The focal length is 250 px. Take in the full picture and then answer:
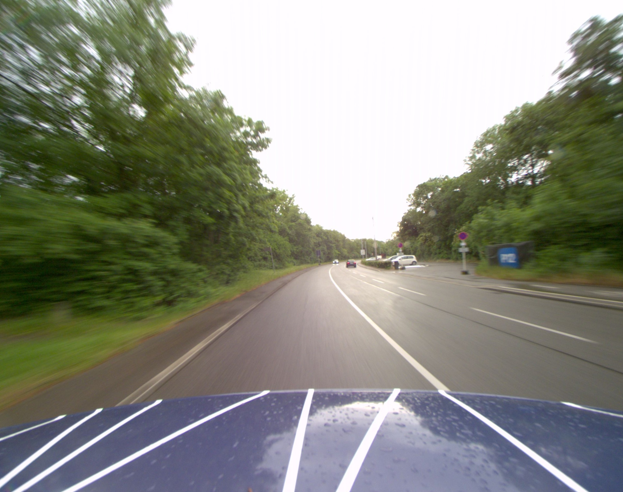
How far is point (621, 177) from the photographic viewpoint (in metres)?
9.82

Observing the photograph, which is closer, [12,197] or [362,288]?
[12,197]

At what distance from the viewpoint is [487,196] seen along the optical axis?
1336 inches

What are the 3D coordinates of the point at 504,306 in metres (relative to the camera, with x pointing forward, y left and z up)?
(8.14, -6.29, -1.99)

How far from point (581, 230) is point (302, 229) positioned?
37431 millimetres

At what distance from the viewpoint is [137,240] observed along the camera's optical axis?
761cm

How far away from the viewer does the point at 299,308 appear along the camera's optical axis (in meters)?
8.81

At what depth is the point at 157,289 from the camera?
7.80 meters

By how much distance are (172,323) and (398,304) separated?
24.1ft

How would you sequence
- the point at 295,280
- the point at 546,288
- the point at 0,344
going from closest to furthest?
the point at 0,344
the point at 546,288
the point at 295,280

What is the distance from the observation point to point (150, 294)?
8.21 m

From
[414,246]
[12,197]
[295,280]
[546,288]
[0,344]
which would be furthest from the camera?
[414,246]

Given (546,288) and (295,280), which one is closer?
(546,288)

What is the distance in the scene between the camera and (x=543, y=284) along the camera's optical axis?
11777 millimetres

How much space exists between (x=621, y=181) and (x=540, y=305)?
633 cm

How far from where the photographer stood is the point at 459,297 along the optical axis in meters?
10.4

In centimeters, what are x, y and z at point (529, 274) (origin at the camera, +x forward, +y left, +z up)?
(1255, -1083, -146)

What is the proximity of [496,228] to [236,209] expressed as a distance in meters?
18.5

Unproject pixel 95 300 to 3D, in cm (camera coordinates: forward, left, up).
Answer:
(691, 595, -152)

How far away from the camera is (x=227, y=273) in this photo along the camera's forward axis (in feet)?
46.8

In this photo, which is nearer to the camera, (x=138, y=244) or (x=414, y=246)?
(x=138, y=244)

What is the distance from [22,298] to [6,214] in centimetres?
258

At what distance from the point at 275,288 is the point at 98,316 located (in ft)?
28.9
